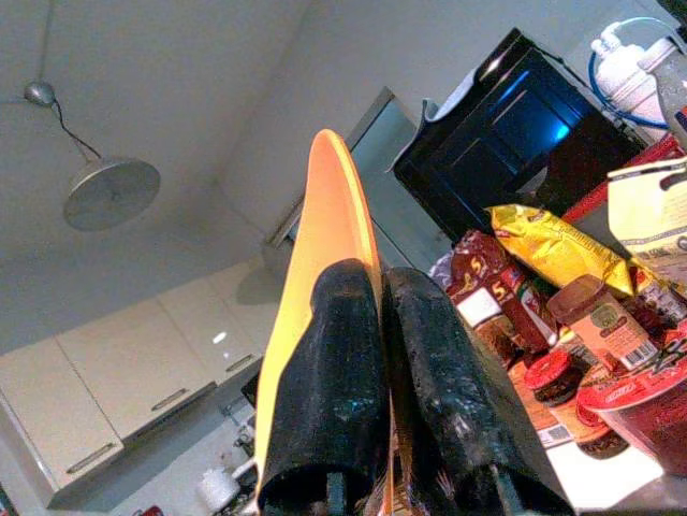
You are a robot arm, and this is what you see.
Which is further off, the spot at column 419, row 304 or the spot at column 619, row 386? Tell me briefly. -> Farther: the spot at column 619, row 386
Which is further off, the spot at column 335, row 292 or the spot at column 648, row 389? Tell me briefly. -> Farther: the spot at column 648, row 389
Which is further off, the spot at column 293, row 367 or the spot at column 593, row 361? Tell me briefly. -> Farther: the spot at column 593, row 361
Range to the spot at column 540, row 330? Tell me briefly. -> Roughly 19.6 inches from the viewpoint.
